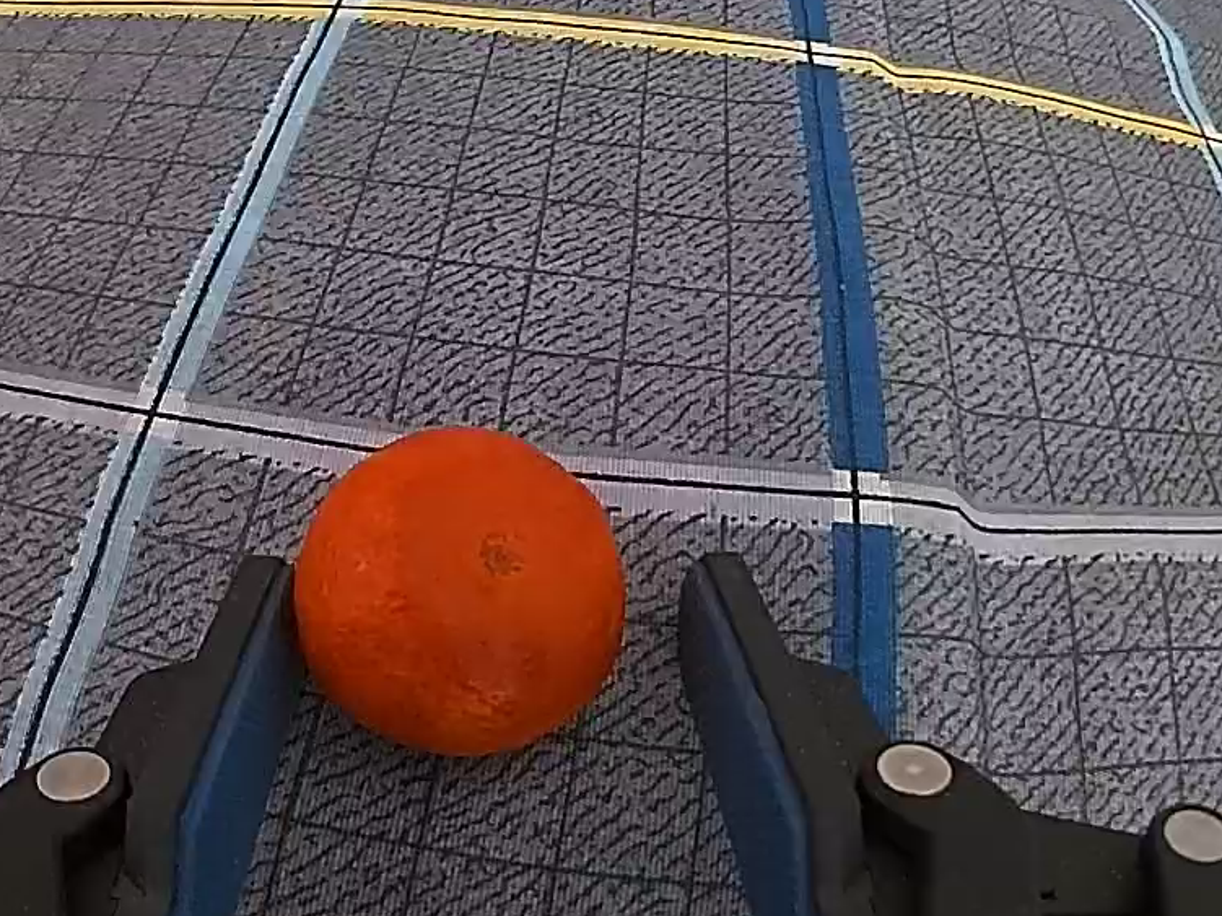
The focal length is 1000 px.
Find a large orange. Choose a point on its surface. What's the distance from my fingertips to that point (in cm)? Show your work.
Where the fingertips would meet: at (498, 604), depth ≈ 12.9 cm
Large orange: at (458, 589), depth ≈ 10.0 cm
Ahead = object depth - fingertip depth = 10.0 - 12.9 = -2.9 cm
Right of the fingertips ≈ -0.4 cm
Down from the fingertips ≈ -1.0 cm
Total distance = sqrt(ahead^2 + right^2 + down^2) = sqrt((-2.9)^2 + (-0.4)^2 + (-1.0)^2) = 3.1 cm
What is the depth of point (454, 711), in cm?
9.8
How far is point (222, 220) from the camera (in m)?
0.173
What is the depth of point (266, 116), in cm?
19.1
